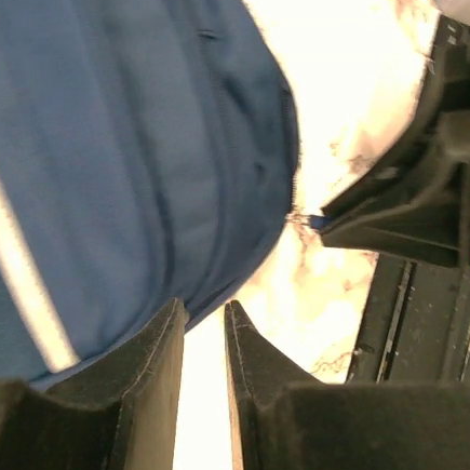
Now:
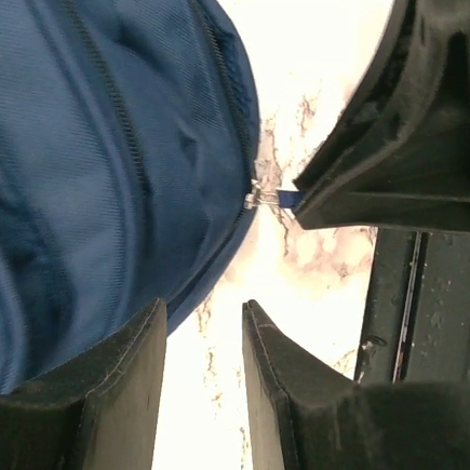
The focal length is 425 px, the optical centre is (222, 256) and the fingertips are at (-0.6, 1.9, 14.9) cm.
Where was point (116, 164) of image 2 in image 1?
[224, 176]
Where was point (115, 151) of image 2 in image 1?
[225, 167]
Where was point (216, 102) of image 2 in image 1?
[277, 141]
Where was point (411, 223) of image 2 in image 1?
[405, 254]
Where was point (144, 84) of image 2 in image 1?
[239, 123]
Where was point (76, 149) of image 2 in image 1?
[200, 163]
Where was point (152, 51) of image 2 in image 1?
[244, 100]
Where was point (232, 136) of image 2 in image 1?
[283, 166]
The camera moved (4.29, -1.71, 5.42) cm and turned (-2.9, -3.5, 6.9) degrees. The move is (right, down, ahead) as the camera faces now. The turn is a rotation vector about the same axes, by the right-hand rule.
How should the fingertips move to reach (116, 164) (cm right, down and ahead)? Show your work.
In image 1: (224, 176)
Lens distortion: small
With the camera's turn undone = (224, 176) rotated by (2.9, 3.5, -6.9) degrees = (239, 152)
Parallax in x = 239 - 116 = 123 px
Pixels from centre = 239 - 222 = 17 px
Depth = (focal length * move right - pixels from centre * move ahead) / parallax = (425 * 4.29 - 17 * 5.42) / 123 = (1823.25 - 92.14) / 123 = 1731.11 / 123 = 14.1 cm
Right of the camera = (x - centre x) * depth / focal length = (116 - 222) * 14.1 / 425 = -3.5 cm
Down from the camera = (y - centre y) * depth / focal length = (164 - 256) * 14.1 / 425 = -3.1 cm
From the fingertips = (right, down, depth) - fingertips = (-3.5, -3.1, 14.1) - (-0.6, 1.9, 14.9) = (-2.9, -5.0, -0.8) cm
Between the fingers? no
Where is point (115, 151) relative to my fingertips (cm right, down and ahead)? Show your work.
In image 1: (225, 167)
Lens distortion: small
With the camera's turn undone = (225, 167) rotated by (2.9, 3.5, -6.9) degrees = (239, 143)
Parallax in x = 239 - 115 = 124 px
Pixels from centre = 239 - 222 = 17 px
Depth = (focal length * move right - pixels from centre * move ahead) / parallax = (425 * 4.29 - 17 * 5.42) / 124 = (1823.25 - 92.14) / 124 = 1731.11 / 124 = 14.0 cm
Right of the camera = (x - centre x) * depth / focal length = (115 - 222) * 14.0 / 425 = -3.5 cm
Down from the camera = (y - centre y) * depth / focal length = (151 - 256) * 14.0 / 425 = -3.5 cm
From the fingertips = (right, down, depth) - fingertips = (-3.5, -3.5, 14.0) - (-0.6, 1.9, 14.9) = (-2.9, -5.4, -0.9) cm
Between the fingers? no
